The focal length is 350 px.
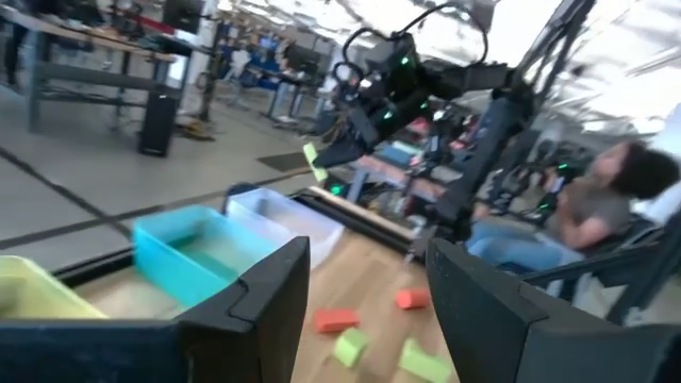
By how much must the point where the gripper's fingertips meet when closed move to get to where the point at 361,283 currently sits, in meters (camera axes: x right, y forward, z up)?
(0.023, 0.508, -0.140)

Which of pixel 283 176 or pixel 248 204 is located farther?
pixel 283 176

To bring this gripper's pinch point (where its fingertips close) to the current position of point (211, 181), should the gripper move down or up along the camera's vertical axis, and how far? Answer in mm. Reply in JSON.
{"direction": "up", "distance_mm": 142}

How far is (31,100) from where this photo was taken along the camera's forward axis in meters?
2.777

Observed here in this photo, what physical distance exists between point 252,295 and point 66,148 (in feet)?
11.598

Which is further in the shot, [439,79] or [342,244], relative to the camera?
[342,244]

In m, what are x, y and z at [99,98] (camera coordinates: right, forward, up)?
(-2.474, 3.467, 0.978)

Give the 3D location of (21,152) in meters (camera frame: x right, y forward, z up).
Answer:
(-2.324, 2.469, 0.303)

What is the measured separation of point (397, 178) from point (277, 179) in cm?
220.2

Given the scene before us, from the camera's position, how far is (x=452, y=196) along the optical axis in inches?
29.70

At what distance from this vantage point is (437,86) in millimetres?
504

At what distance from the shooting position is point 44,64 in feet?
9.038

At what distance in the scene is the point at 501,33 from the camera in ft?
13.218

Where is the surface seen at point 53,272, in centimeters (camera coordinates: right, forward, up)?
(-31.6, 37.3, -8.6)

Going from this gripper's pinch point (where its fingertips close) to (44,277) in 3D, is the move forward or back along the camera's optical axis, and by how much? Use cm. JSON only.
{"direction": "forward", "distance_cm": 19.1}

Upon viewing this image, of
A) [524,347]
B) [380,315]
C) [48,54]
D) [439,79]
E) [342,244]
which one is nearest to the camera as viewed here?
[524,347]

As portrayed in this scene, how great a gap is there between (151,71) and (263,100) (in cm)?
166.9

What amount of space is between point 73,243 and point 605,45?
5.142 metres

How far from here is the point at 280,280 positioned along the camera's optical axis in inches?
2.92

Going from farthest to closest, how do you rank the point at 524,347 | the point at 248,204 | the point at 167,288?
1. the point at 248,204
2. the point at 167,288
3. the point at 524,347

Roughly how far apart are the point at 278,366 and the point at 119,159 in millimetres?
3468

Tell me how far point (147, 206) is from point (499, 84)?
7.981 ft

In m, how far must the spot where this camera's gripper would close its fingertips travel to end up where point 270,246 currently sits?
0.410

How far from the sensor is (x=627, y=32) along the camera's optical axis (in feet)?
11.984

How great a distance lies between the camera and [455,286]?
0.086 m

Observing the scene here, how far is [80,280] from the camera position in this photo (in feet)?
1.281

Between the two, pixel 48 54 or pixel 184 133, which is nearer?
pixel 48 54
